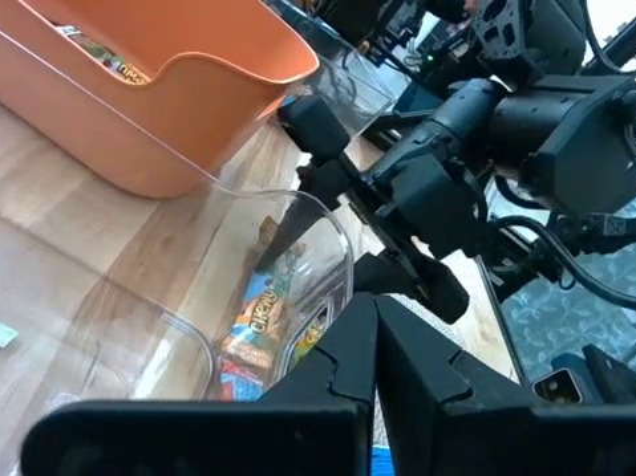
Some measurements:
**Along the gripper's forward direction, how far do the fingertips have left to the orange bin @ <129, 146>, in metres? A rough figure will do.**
0.16

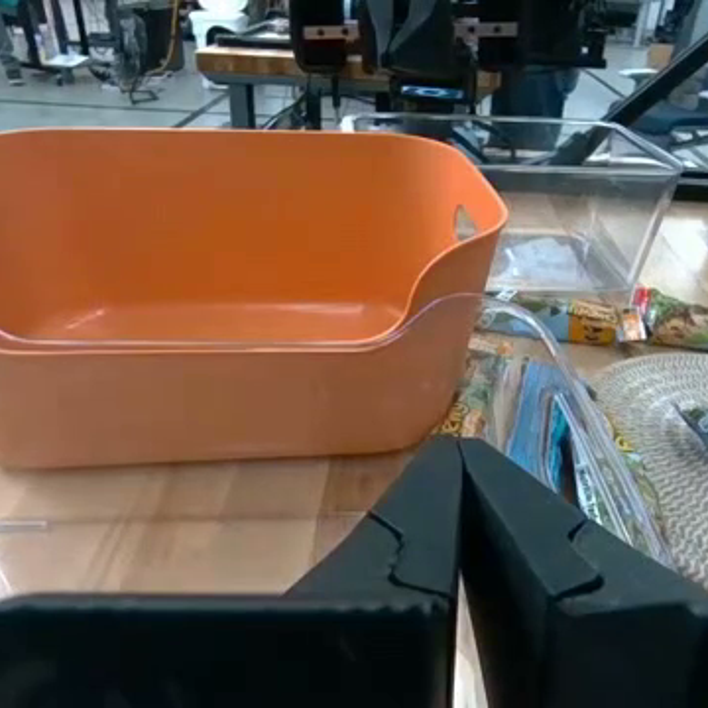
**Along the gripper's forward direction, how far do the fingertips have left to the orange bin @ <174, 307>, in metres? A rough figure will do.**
0.33

